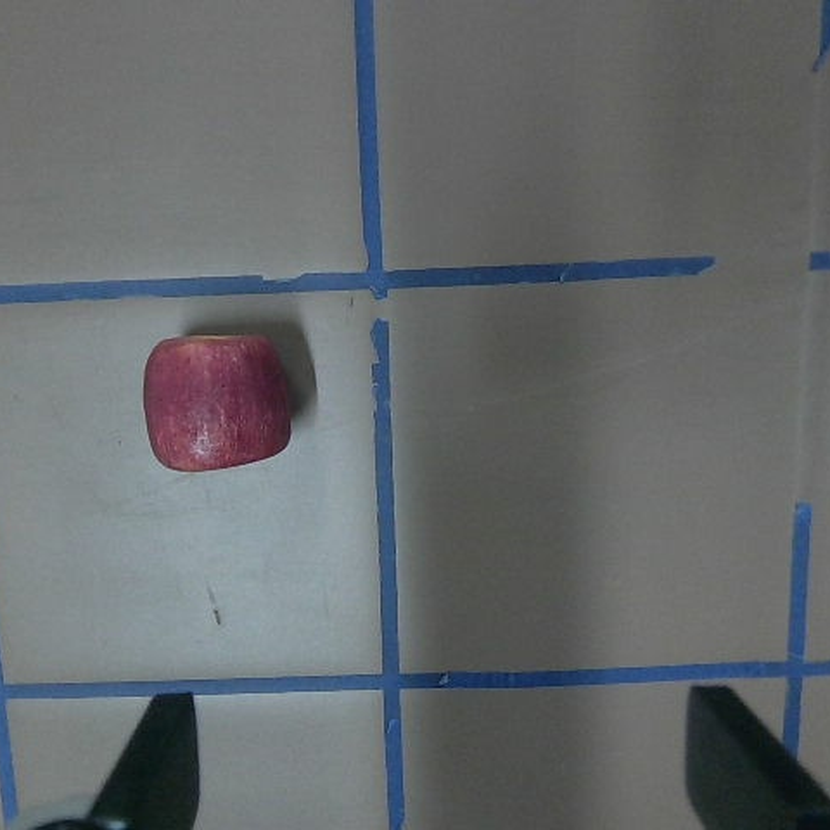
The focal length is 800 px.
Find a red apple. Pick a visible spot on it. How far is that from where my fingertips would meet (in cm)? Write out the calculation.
Where the fingertips would meet: at (436, 705), depth ≈ 16.0 cm
Red apple: at (215, 389), depth ≈ 38.3 cm
Forward = object depth - fingertip depth = 38.3 - 16.0 = 22.3 cm
Right of the fingertips ≈ -8.9 cm
Down from the fingertips ≈ -7.1 cm
Total distance = sqrt(forward^2 + right^2 + down^2) = sqrt(22.3^2 + (-8.9)^2 + (-7.1)^2) = 25.0 cm
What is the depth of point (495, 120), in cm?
42.6
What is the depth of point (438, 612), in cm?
47.4
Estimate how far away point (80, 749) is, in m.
0.493
